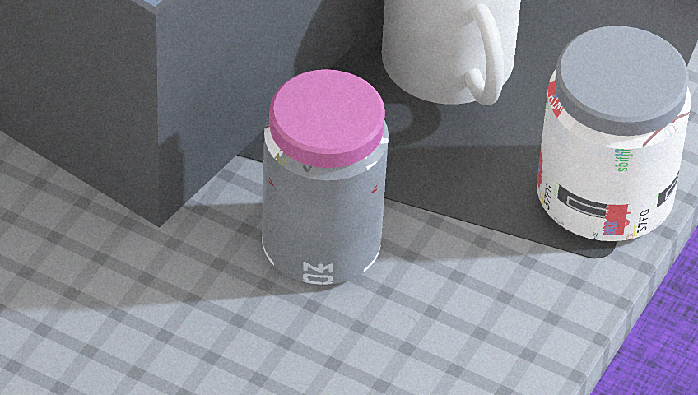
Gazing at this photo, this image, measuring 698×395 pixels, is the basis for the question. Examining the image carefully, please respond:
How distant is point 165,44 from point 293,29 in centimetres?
14.0

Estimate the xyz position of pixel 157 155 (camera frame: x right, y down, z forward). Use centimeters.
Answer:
(-10.5, -2.3, 172.7)

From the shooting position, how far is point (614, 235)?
5.796 feet

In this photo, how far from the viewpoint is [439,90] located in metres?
1.835

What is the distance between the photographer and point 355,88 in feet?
5.562

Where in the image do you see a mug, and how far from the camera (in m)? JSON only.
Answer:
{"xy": [450, 48], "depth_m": 1.807}

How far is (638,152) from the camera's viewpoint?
1716 millimetres

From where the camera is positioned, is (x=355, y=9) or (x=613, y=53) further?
(x=355, y=9)

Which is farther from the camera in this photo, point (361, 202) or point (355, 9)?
point (355, 9)

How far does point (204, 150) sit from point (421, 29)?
144 millimetres

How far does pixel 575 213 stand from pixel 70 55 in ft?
0.964

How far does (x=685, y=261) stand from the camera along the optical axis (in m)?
2.930

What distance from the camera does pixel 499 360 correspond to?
1720 mm

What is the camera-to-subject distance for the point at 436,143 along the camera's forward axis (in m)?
1.822

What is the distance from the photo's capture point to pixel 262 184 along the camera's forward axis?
1.798 metres

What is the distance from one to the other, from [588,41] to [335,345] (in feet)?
0.713

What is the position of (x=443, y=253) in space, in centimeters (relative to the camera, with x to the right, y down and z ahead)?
(5.3, 3.2, 176.9)

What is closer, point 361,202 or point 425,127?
point 361,202
